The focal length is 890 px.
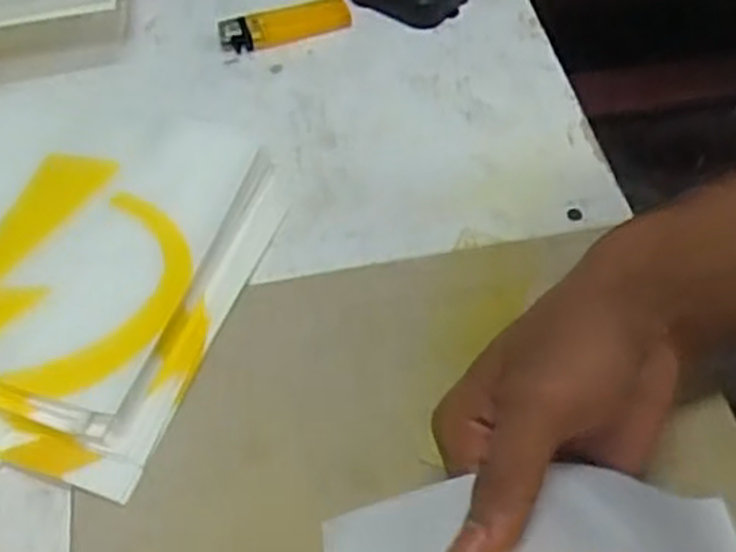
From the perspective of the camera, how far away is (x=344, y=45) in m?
0.537

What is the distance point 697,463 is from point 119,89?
36.1cm

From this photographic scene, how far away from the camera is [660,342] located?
0.333 metres

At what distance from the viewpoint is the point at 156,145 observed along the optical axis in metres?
0.468

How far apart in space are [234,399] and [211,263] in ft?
0.258

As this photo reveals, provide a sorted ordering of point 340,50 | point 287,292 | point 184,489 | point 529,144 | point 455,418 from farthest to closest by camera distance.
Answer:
point 340,50 > point 529,144 > point 287,292 > point 184,489 > point 455,418

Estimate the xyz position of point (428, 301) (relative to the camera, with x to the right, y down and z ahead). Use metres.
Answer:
(0.028, 0.012, 0.419)

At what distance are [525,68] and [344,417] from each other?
0.250 m

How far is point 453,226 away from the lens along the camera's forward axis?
0.446m

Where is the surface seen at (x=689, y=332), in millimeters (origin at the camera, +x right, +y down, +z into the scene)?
(124, 22, 345)

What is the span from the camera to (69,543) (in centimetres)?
36.4

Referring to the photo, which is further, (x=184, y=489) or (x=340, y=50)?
(x=340, y=50)

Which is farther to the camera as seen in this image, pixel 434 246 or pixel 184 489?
pixel 434 246

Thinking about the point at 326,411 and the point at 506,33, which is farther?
the point at 506,33

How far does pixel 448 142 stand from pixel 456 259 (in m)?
0.078

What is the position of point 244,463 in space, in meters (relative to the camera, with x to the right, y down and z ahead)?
(-0.052, 0.078, 0.373)

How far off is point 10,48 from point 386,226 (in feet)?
0.821

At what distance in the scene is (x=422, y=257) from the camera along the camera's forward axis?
0.438m

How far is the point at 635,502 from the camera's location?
328 millimetres

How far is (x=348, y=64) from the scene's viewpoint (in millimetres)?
523

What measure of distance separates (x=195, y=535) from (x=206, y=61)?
29.1cm

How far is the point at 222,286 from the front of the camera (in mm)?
430

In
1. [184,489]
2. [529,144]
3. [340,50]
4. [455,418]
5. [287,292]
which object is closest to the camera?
[455,418]
